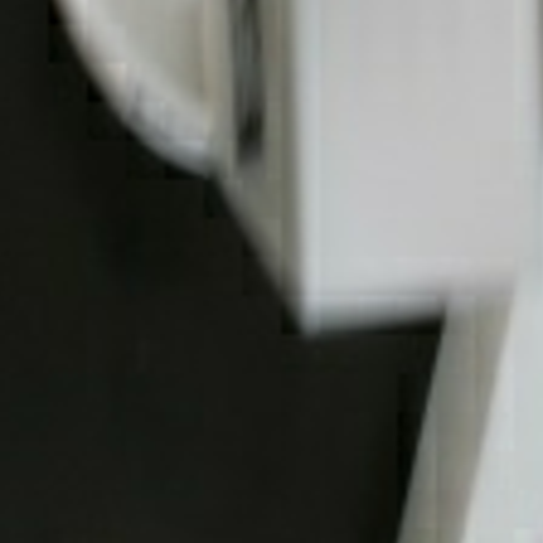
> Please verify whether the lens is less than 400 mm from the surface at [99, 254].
yep
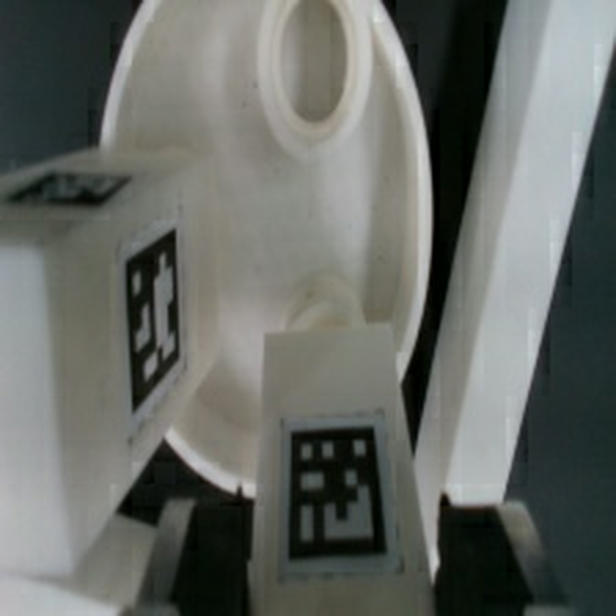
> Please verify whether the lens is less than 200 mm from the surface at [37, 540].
yep
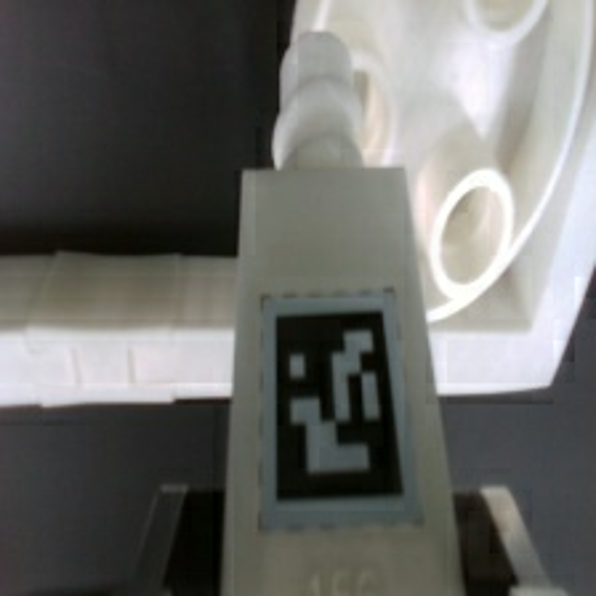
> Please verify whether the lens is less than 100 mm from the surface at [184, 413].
nope
